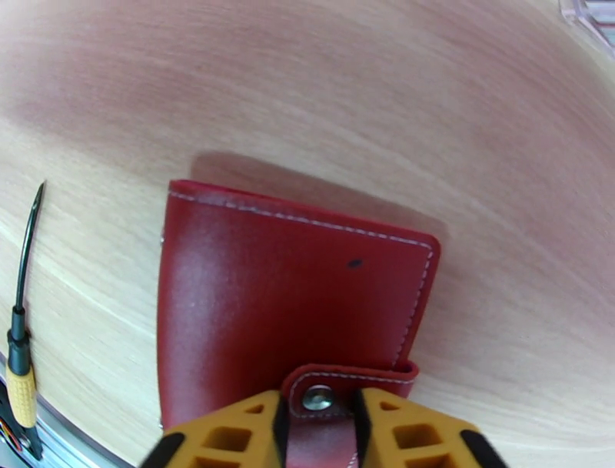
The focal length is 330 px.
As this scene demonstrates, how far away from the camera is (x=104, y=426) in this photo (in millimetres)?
114

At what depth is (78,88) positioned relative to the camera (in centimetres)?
8.6

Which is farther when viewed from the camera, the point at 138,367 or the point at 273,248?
the point at 138,367

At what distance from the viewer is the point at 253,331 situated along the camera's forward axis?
0.08 metres

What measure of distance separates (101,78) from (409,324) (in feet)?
0.44

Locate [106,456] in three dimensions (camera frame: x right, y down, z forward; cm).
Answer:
(-12.3, 12.4, 12.0)

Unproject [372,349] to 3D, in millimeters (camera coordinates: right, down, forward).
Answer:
(15, 30, 87)

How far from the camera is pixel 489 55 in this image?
0.08 metres

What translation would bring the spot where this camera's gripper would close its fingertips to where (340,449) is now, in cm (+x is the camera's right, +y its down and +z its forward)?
(0.6, 2.1, 0.2)

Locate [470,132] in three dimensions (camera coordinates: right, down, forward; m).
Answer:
(0.046, -0.033, 0.086)

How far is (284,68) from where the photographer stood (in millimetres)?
85

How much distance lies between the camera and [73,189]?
0.09 meters

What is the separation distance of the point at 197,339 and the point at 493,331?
9.6 centimetres

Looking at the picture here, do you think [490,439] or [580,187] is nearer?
[580,187]

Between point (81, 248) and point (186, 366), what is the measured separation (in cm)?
6.2

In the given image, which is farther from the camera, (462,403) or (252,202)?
(462,403)

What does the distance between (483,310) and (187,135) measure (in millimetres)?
110

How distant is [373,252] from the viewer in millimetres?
82

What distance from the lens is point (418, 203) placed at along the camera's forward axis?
9.0 cm

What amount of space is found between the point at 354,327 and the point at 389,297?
0.01 meters

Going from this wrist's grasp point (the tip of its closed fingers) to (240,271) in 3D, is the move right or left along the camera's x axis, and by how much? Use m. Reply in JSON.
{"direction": "left", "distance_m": 0.022}

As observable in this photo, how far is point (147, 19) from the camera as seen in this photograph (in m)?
0.08

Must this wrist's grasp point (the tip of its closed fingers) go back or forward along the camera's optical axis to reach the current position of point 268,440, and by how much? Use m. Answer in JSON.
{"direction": "back", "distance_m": 0.028}

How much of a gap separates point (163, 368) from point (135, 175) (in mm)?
63

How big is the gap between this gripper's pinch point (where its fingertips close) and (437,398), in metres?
0.04
